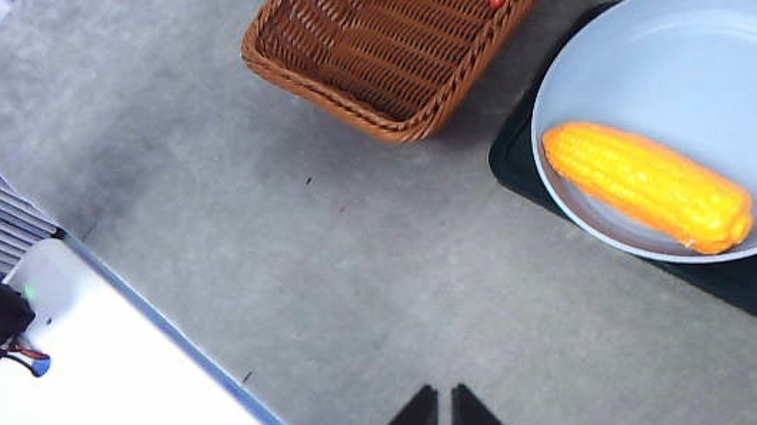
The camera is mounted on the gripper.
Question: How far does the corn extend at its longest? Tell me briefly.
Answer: Looks like 13.4 centimetres.

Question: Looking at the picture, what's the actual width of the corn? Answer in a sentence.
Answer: I'd estimate 4.6 centimetres.

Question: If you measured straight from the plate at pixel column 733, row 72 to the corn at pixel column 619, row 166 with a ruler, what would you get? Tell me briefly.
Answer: Around 11.7 centimetres.

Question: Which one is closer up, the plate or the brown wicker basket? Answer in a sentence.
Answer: The plate is in front.

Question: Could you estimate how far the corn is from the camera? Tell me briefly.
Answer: Close to 38.8 centimetres.

